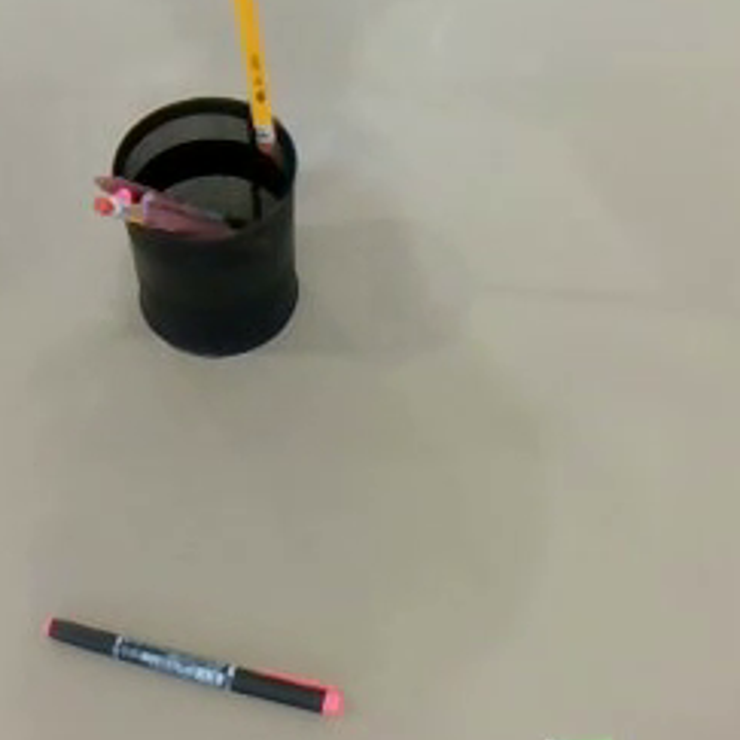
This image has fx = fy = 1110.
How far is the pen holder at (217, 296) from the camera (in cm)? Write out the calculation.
True span ≈ 12.5 cm
Edges: (205, 98), (205, 354)
Span in pixels = 354 - 98 = 256 px
Distance from the camera = focal length · true span / span in pixels = 1110 · 12.5 / 256 = 54.2 cm
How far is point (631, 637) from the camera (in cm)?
48.2
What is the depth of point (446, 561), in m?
0.502
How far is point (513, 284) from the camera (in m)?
0.558
